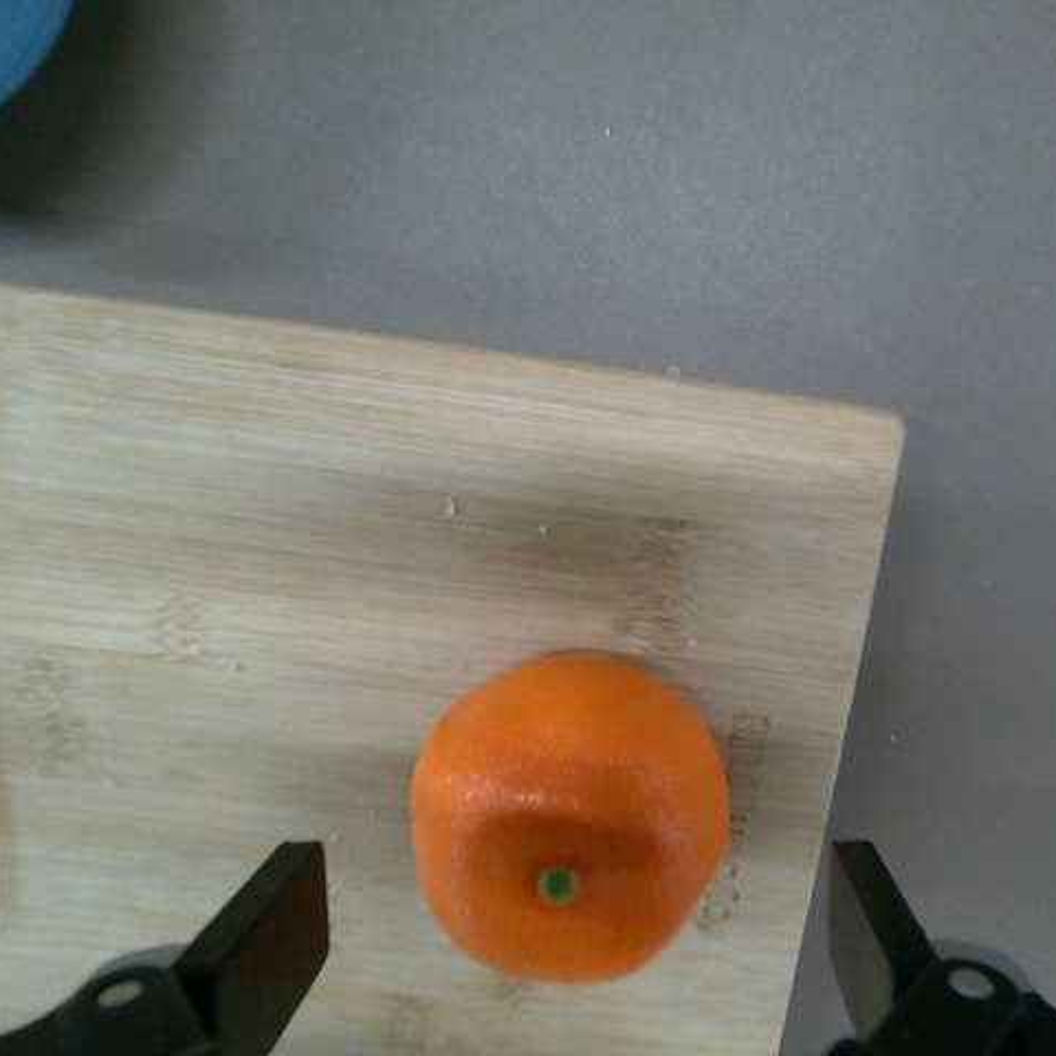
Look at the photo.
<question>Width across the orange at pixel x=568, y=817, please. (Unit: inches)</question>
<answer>2.7</answer>
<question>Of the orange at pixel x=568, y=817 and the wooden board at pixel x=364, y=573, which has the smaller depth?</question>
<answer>orange</answer>
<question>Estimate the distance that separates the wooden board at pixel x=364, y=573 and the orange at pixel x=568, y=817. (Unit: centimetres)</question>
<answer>8.6</answer>
